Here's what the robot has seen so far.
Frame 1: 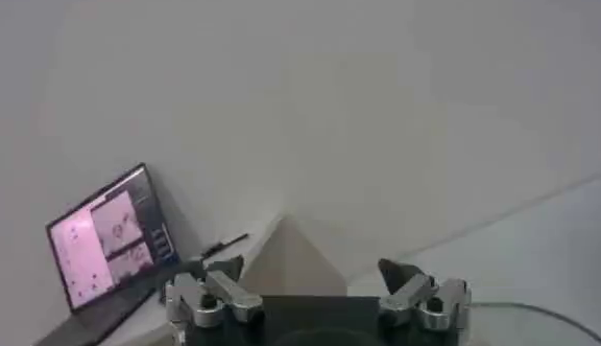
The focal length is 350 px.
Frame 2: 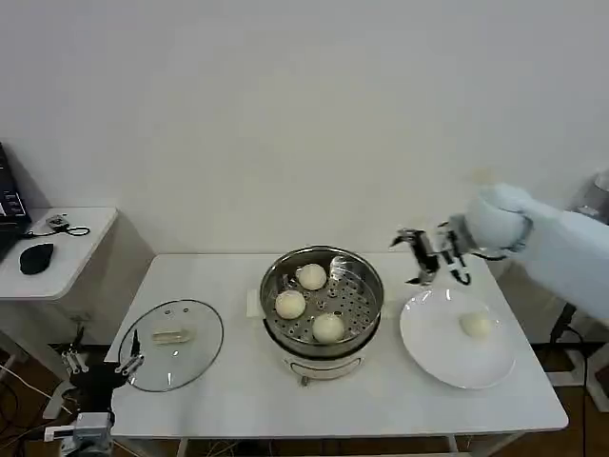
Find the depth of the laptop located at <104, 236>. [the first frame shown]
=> 801 millimeters
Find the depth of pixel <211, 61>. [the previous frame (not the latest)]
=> 687 millimeters
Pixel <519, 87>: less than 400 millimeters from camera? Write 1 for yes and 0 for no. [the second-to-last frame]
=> 0
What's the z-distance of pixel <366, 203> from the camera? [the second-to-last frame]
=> 692 millimeters
